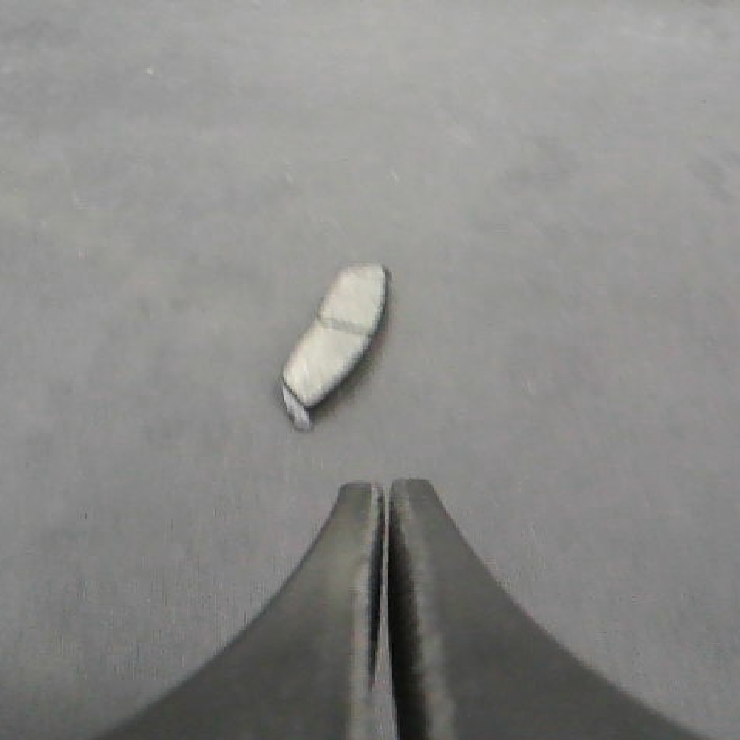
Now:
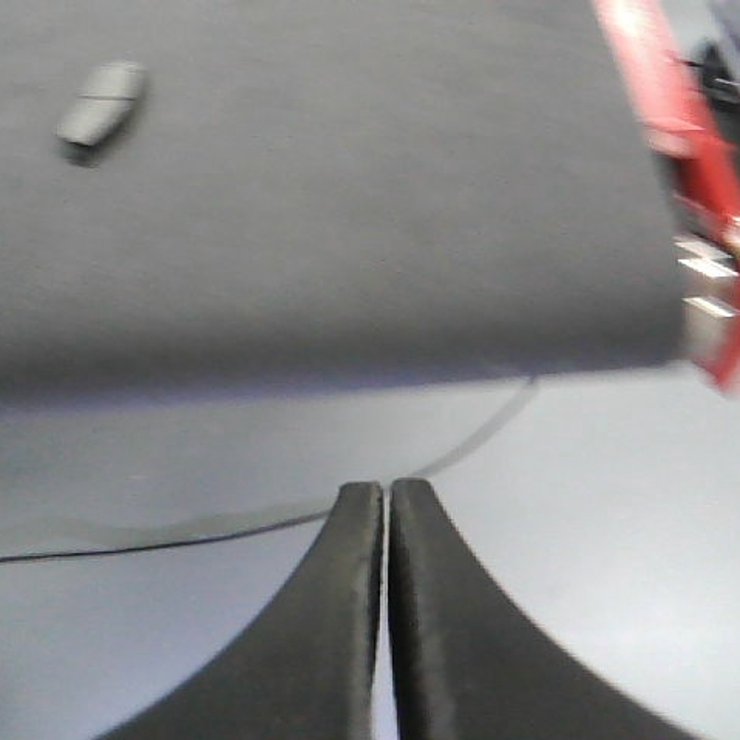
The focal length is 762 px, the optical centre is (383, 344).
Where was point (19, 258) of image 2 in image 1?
[185, 563]
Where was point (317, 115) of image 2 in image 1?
[614, 381]
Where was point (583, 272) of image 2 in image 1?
out of view
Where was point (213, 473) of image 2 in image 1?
hidden
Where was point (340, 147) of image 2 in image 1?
[650, 454]
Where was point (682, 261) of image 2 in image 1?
out of view
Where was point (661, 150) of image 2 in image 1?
out of view
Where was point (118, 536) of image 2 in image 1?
hidden
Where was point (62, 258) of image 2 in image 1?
[242, 578]
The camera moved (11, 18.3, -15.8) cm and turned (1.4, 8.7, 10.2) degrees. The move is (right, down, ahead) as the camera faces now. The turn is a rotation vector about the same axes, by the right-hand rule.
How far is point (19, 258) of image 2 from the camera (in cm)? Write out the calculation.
Same point in image 1: (185, 563)
Lens distortion: small
With the camera's turn undone = (185, 563) rotated by (-1.4, -8.7, -10.2) degrees = (101, 639)
Disparity in y = 639 - 258 = 381 px
Pixels from centre = 639 - 344 = 295 px
Depth = (focal length * move down - pixels from centre * move ahead) / disparity = (762 * 18.3 - 295 * (-15.8)) / 381 = (13944.6 - (-4661)) / 381 = 18605.6 / 381 = 48.8 cm
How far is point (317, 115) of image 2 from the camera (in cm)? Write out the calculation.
Same point in image 1: (614, 381)
Lens distortion: small
With the camera's turn undone = (614, 381) rotated by (-1.4, -8.7, -10.2) degrees = (497, 368)
Disparity in y = 368 - 115 = 253 px
Pixels from centre = 368 - 344 = 24 px
Depth = (focal length * move down - pixels from centre * move ahead) / disparity = (762 * 18.3 - 24 * (-15.8)) / 253 = (13944.6 - (-379.2)) / 253 = 14323.8 / 253 = 56.6 cm
